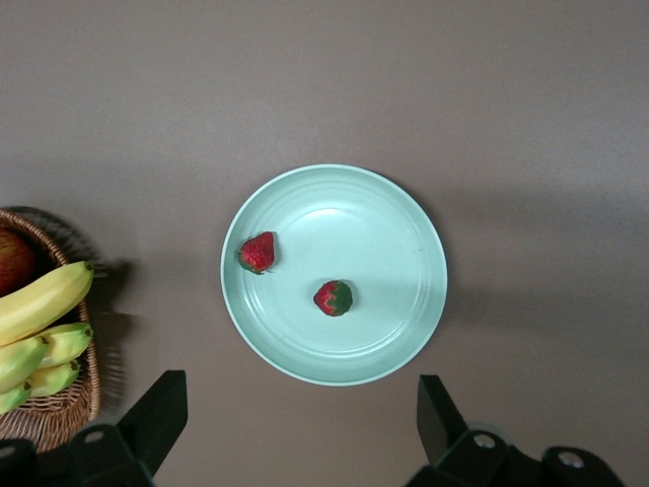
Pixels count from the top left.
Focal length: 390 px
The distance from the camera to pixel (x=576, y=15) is 29.5 cm.
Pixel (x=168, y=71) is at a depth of 35.6 cm.
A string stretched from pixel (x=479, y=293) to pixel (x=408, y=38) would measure 22.3 cm.
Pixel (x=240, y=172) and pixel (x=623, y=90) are 31.7 cm apart.
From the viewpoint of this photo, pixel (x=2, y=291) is 36.4 cm away.
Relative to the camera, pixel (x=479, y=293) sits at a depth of 34.6 cm.
